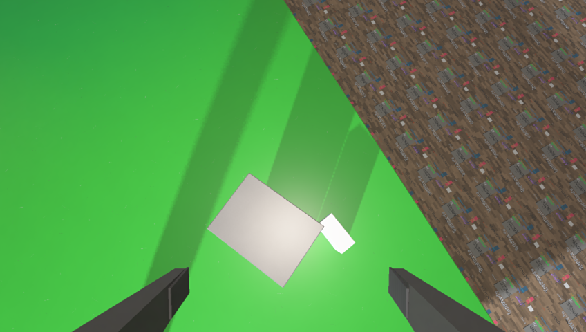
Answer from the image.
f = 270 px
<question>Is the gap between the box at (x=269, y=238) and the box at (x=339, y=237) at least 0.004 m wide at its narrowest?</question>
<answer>Yep</answer>
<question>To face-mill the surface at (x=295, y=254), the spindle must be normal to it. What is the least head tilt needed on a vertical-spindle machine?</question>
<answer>Approx. 0 deg</answer>
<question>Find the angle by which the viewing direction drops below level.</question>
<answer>Approx. 76 deg</answer>
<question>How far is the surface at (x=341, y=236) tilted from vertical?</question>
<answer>Approx. 90 deg</answer>
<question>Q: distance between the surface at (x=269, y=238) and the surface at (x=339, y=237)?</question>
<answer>Approx. 0.186 m</answer>
